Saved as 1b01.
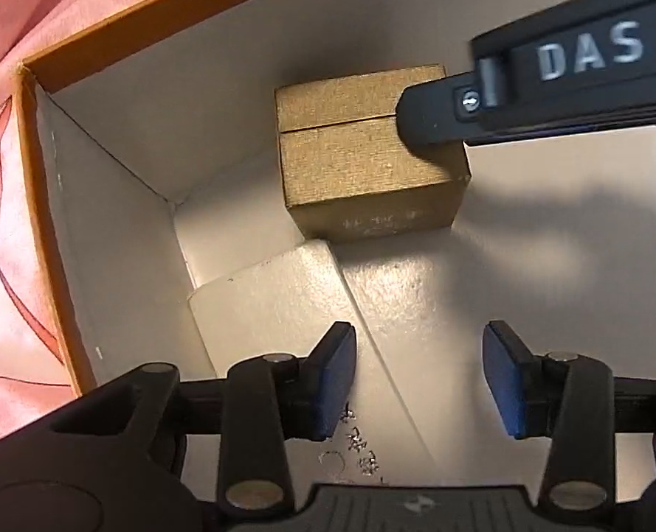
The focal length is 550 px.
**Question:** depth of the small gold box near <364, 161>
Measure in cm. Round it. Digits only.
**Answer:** 16

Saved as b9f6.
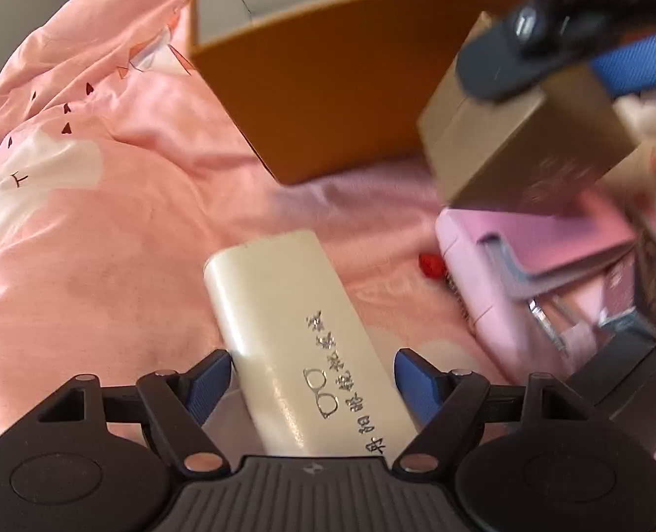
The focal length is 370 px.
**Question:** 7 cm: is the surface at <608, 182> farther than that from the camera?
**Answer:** yes

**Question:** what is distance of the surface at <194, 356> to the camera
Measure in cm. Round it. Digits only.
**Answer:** 18

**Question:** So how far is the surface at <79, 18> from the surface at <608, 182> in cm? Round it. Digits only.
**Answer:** 57

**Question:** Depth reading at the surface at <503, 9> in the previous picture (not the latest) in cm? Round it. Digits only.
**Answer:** 18

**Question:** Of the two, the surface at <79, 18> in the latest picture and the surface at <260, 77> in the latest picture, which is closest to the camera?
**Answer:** surface at <260, 77> in the latest picture

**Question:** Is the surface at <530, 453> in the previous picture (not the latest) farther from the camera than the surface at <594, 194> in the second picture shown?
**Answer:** yes

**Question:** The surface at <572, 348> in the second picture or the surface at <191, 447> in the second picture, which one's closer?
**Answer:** surface at <191, 447> in the second picture

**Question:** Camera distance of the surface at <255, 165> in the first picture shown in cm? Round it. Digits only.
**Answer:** 23

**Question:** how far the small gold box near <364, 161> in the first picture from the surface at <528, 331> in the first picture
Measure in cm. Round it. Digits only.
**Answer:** 10

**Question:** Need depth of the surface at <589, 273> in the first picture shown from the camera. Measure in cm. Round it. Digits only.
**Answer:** 21

